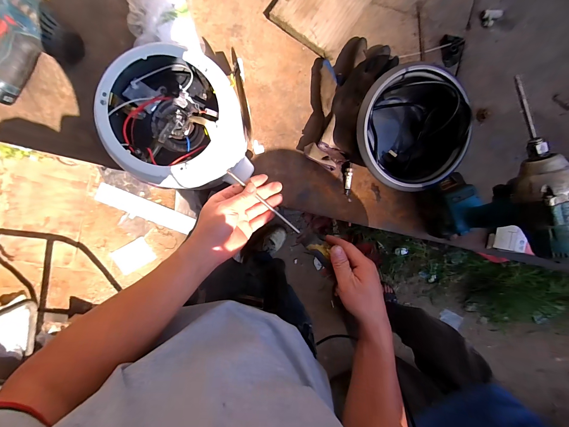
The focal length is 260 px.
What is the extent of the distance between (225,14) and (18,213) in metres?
1.416

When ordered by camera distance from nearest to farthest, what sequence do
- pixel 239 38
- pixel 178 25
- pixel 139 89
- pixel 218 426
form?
pixel 218 426 → pixel 139 89 → pixel 178 25 → pixel 239 38

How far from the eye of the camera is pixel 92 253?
1.296m

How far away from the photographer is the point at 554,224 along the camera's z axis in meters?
0.286

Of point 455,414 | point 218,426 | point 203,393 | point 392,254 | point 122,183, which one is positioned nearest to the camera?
point 218,426

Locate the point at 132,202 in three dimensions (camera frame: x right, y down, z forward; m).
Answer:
(-0.768, -0.055, 1.295)

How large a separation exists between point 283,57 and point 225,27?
12.0 cm

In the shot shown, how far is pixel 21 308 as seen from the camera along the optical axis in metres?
1.244

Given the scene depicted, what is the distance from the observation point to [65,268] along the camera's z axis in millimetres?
1275

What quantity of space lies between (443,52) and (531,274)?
1.422 m

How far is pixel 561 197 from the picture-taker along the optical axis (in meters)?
0.278

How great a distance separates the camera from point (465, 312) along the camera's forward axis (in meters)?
1.547

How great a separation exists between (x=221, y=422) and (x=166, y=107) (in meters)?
0.411

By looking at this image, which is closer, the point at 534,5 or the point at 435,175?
the point at 435,175

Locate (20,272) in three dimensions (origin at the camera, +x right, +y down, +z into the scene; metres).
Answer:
(-1.271, 0.282, 1.235)

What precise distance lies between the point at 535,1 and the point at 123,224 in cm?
160.6

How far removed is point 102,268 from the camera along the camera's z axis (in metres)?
1.320

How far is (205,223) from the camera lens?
0.349 m

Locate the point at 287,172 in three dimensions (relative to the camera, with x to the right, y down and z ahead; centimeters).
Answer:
(0.6, -8.1, 50.5)

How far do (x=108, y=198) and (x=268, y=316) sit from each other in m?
1.262

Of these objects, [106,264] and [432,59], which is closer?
[432,59]

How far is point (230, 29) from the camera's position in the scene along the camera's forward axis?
47.7 centimetres

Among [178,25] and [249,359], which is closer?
[249,359]
